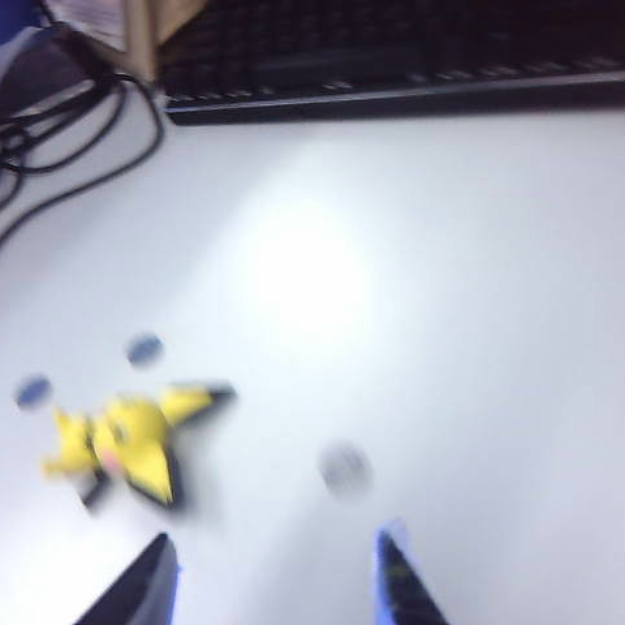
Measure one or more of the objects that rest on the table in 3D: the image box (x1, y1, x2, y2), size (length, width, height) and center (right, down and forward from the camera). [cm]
yellow pikachu toy: [43, 387, 233, 508]; [7.1, 5.3, 2.7]; [-8.0, 5.3, 26.1] cm

